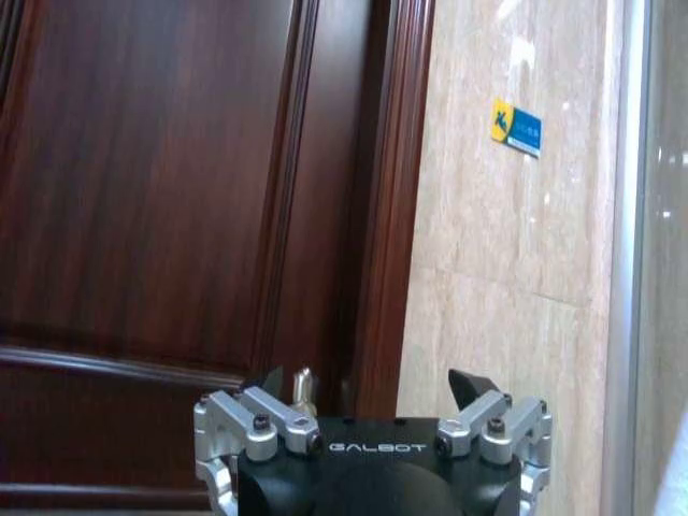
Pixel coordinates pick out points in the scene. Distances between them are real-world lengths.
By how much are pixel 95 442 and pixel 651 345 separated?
3.564ft

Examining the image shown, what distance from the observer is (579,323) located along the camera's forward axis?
0.711 metres

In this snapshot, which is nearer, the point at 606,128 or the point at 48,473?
the point at 48,473

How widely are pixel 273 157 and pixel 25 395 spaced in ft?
1.483

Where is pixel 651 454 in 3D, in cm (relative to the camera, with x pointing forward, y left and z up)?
(74.1, -64.4, -30.6)

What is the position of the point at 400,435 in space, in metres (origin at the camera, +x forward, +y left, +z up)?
(0.131, -0.019, -0.049)

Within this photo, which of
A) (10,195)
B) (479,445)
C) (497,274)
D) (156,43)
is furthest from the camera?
(497,274)

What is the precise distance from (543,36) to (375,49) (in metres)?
0.363

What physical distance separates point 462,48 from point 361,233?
33.1 centimetres

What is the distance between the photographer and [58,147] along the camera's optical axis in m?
0.517

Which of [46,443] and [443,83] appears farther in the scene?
[443,83]

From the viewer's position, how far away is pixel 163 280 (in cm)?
55.7

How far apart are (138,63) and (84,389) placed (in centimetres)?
39.0

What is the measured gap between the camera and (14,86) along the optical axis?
19.77 inches

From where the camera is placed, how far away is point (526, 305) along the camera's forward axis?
0.668 m

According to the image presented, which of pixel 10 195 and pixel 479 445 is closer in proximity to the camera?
pixel 479 445

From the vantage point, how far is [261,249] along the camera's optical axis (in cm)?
60.9

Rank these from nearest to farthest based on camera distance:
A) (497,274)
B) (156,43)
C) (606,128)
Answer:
(156,43) < (497,274) < (606,128)

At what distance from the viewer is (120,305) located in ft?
1.759

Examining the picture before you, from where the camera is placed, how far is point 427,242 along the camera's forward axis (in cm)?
60.6

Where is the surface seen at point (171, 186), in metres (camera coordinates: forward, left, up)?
(0.566, 0.293, 0.094)

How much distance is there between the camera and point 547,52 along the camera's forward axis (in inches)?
28.56

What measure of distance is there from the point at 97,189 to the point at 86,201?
0.065ft
